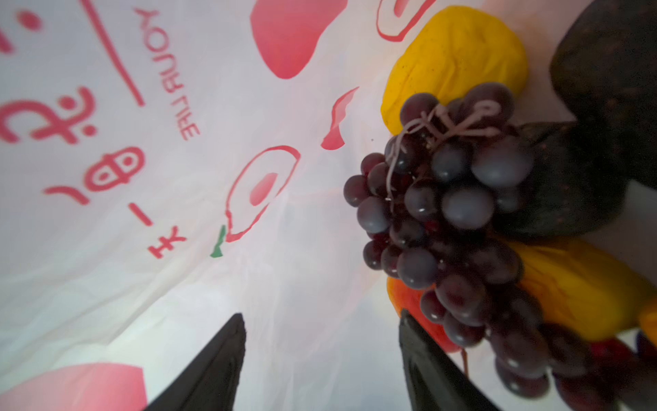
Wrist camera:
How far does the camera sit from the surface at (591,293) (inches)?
3.6
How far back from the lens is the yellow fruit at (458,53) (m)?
0.116
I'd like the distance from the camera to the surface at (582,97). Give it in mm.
83
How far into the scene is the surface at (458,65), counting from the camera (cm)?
11.7
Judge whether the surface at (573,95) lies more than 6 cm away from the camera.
Yes
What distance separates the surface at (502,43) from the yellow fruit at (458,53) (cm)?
1.9
